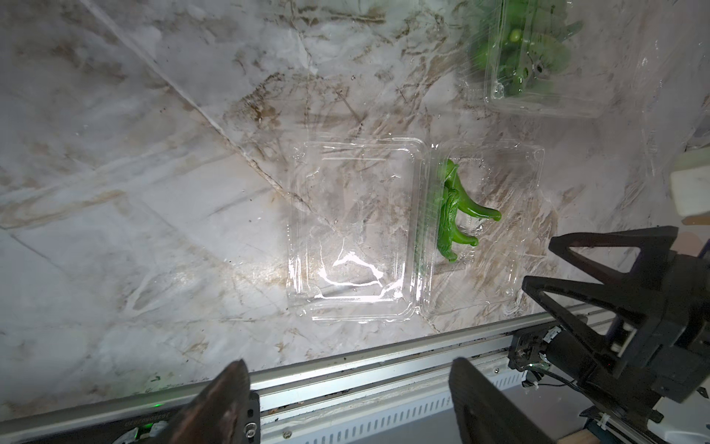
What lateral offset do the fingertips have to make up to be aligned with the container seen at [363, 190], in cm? 1.3 centimeters to the right
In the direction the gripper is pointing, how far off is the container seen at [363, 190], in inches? 7.4 inches
